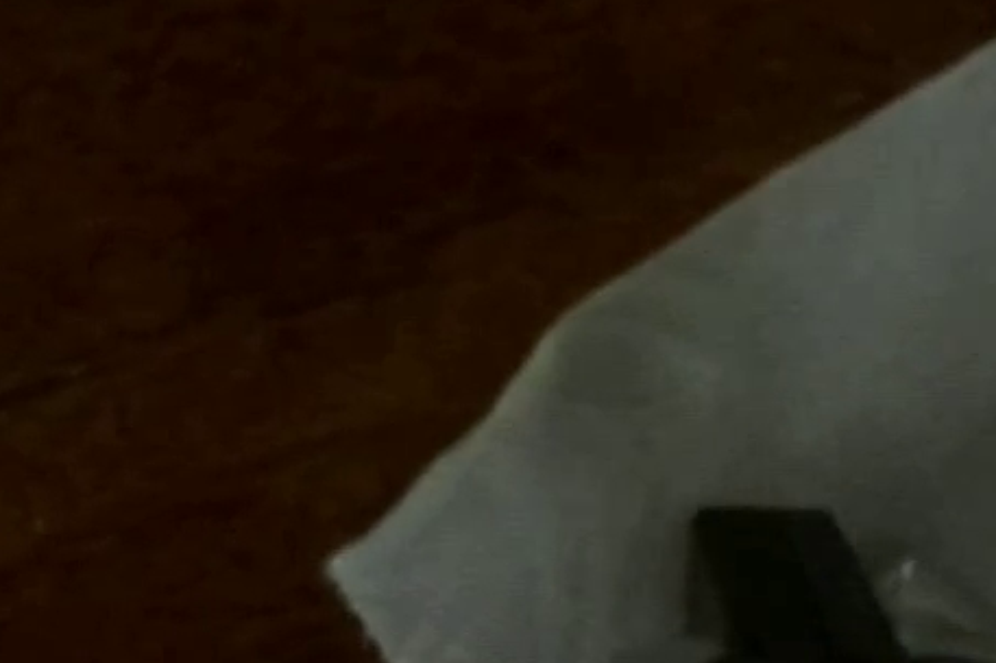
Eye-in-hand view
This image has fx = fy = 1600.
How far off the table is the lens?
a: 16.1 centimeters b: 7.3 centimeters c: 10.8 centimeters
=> a
